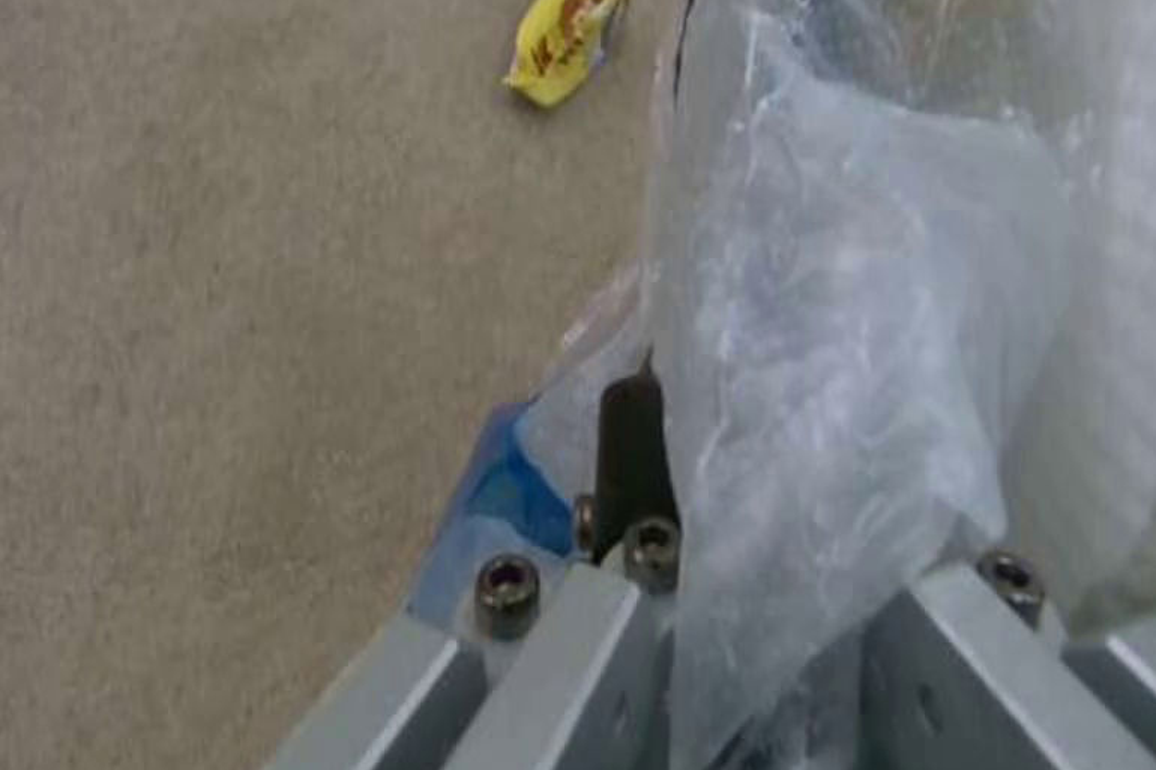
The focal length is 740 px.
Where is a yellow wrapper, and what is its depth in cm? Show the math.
Location: (562, 35)
Opposite edges: (520, 19), (603, 54)
Span in the image = √((603 - 520)² + (54 - 19)²) = 90 px
Real span ≈ 5.7 cm
Depth = focal length · real span / span in the image = 740 · 5.7 / 90 = 46.9 cm
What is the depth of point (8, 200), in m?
0.37
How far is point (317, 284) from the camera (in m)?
0.40
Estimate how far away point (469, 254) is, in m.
0.43
